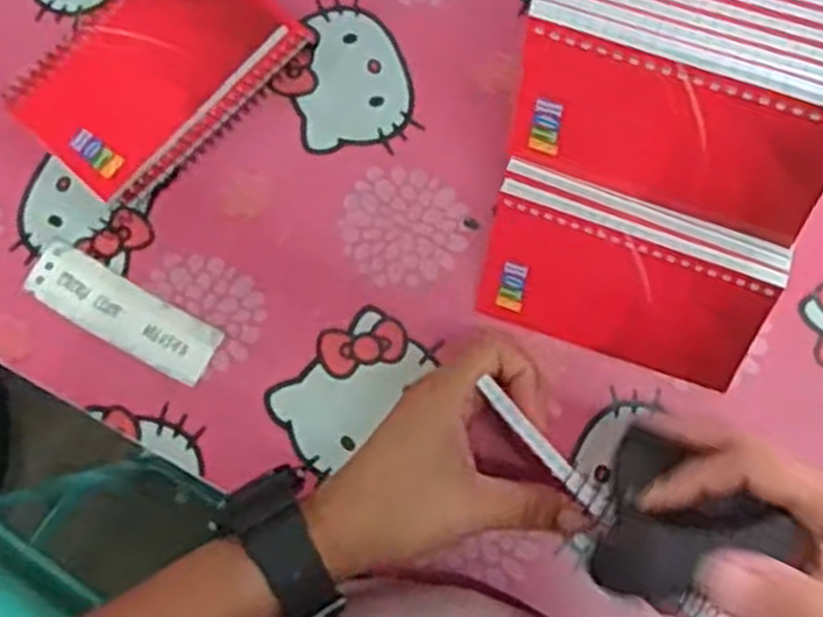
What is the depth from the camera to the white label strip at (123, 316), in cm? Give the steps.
Opposite edges: (32, 265), (209, 365)
Actual size parallel to the image plane ≈ 10.5 cm
Size in pixels = √((209 − 32)² + (365 − 265)²) = 203 px
Focal length ≈ 910 px
Distance = focal length × actual size / size in pixels = 910 × 10.5 / 203 = 47.1 cm
